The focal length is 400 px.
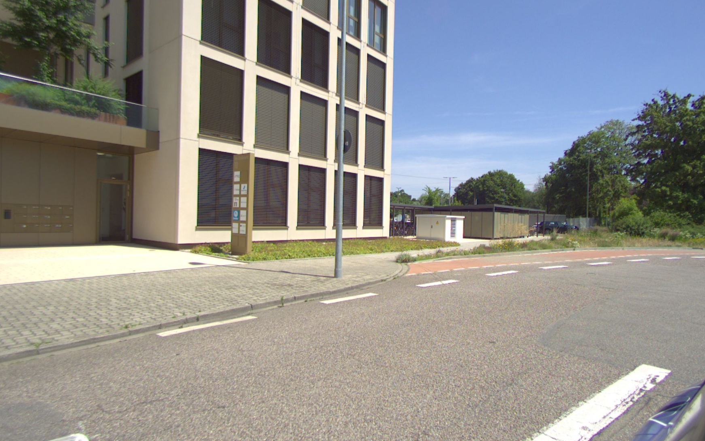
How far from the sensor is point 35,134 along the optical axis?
14.7m

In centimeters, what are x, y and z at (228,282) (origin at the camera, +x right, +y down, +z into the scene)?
(-270, 131, 864)

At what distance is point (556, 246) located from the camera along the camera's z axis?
22.0m

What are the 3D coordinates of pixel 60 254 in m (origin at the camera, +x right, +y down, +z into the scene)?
(-9.14, 1.01, 12.28)

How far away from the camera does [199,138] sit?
50.9ft

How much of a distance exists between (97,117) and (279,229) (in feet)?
28.0

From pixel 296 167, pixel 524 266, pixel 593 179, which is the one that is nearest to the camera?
pixel 524 266

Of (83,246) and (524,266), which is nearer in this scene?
(524,266)

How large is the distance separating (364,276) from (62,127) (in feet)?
37.8

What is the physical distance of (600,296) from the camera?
8206 mm

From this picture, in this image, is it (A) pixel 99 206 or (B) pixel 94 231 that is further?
(A) pixel 99 206

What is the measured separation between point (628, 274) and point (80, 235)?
1932cm

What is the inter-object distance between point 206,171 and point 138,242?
4683mm

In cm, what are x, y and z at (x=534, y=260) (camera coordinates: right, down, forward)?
(680, 143, 1533)

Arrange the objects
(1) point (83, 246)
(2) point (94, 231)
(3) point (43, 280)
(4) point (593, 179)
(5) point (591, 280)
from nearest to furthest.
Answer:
1. (3) point (43, 280)
2. (5) point (591, 280)
3. (1) point (83, 246)
4. (2) point (94, 231)
5. (4) point (593, 179)

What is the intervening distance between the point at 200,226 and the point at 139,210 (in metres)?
3.54

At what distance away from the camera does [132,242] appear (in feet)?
56.8

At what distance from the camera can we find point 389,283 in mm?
9713

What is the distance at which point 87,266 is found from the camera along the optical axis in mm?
10231

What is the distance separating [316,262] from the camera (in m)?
13.2

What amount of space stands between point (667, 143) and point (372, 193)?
3346cm

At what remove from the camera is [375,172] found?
24773 mm

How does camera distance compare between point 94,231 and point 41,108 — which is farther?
point 94,231
